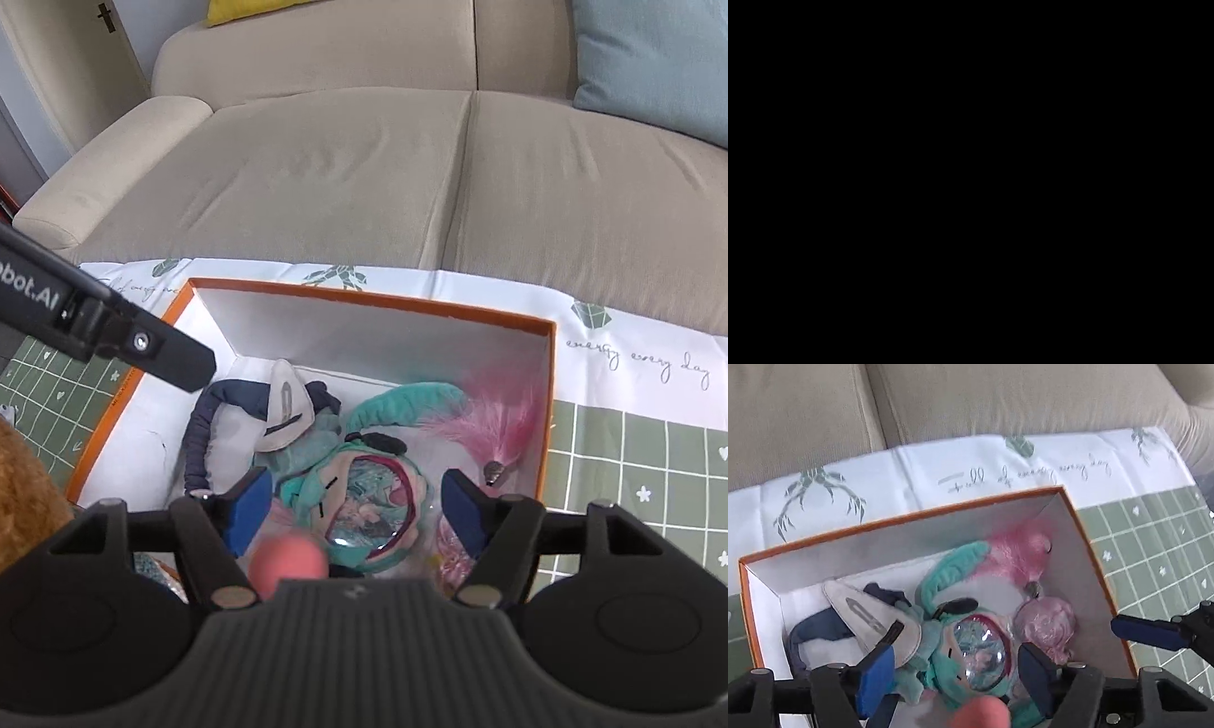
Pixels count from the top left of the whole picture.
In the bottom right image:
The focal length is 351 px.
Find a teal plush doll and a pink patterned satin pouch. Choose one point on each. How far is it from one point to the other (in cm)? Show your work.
Teal plush doll: pixel (969, 653), depth ≈ 32.5 cm
Pink patterned satin pouch: pixel (1044, 627), depth ≈ 32.9 cm
Difference across the image ≈ 7.7 cm
Depth difference = 32.9 - 32.5 = 0.4 cm
Total distance = sqrt(difference across the image^2 + depth difference^2) = sqrt(7.7^2 + 0.4^2) = 7.7 cm
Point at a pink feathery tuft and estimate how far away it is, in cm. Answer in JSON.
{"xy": [1018, 548], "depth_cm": 38.3}
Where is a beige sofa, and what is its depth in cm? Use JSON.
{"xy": [766, 371], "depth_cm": 41.5}
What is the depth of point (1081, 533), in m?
0.30
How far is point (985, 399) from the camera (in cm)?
47.7
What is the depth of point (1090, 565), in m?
0.30
